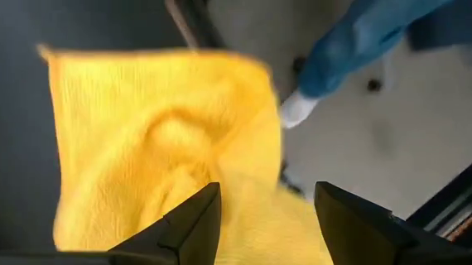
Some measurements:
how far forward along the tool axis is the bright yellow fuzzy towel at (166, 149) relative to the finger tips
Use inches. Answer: 1.5 inches
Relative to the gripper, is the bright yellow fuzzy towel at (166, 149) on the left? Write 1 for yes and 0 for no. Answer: 1
